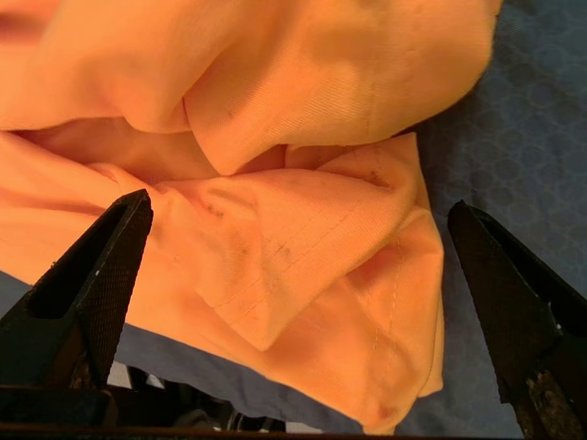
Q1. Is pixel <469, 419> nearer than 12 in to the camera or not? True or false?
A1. true

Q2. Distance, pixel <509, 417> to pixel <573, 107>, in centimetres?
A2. roughly 12.5 cm

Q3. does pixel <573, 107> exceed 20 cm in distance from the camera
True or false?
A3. false

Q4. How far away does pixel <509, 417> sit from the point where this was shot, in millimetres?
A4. Close to 168 mm.

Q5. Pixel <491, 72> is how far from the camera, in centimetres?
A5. Roughly 12.5 cm from the viewpoint.

